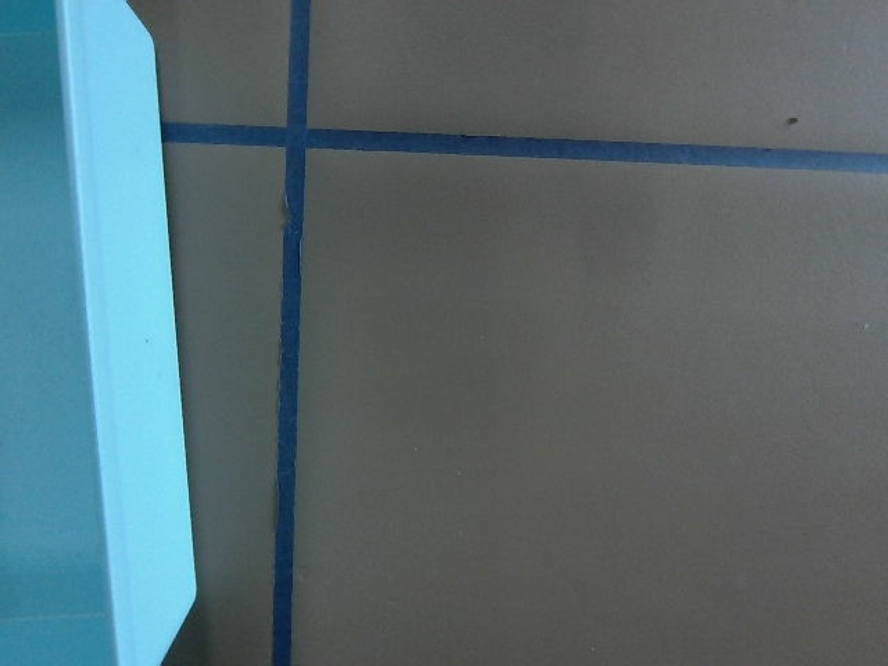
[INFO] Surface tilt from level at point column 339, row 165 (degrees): 0
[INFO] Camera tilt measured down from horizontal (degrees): 86
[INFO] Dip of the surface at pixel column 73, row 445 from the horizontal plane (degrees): 0
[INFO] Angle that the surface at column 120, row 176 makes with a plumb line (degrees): 6
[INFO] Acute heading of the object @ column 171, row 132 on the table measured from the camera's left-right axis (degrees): 2
